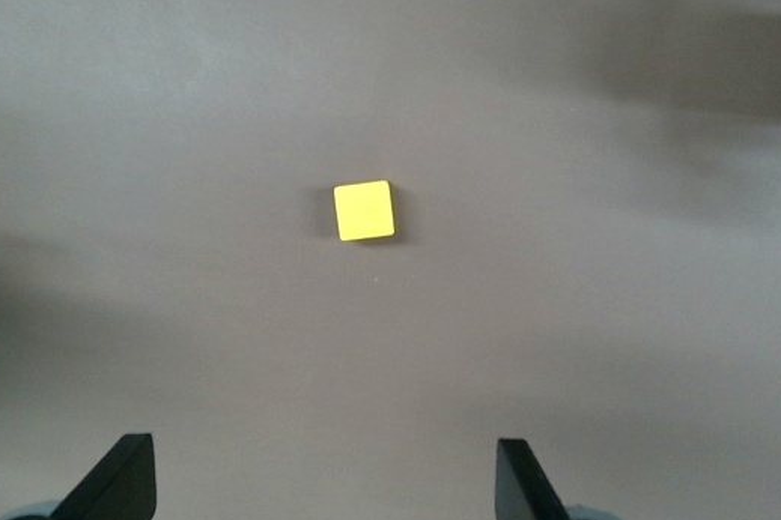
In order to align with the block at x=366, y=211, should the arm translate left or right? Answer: right
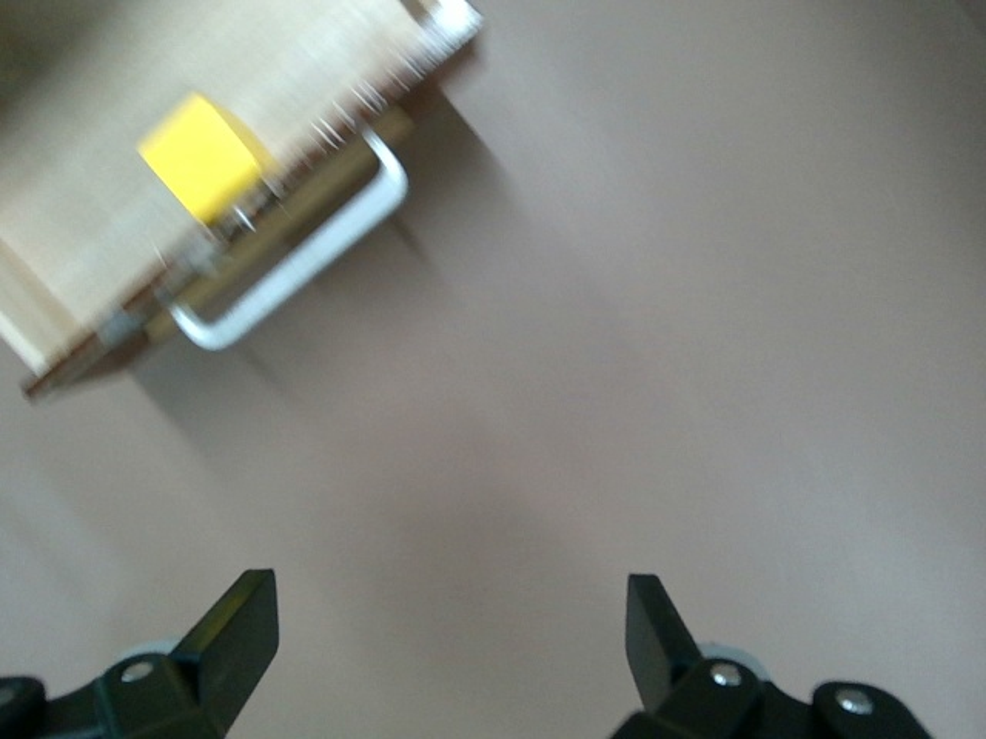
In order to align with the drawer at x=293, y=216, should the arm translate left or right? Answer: left
